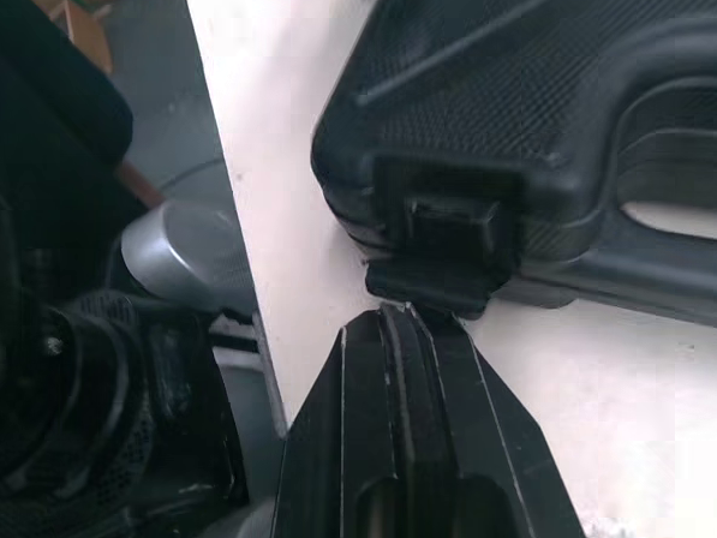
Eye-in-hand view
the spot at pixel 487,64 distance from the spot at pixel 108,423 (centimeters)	21
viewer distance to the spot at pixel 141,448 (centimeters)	22
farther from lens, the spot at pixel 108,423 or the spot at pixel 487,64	spot at pixel 108,423
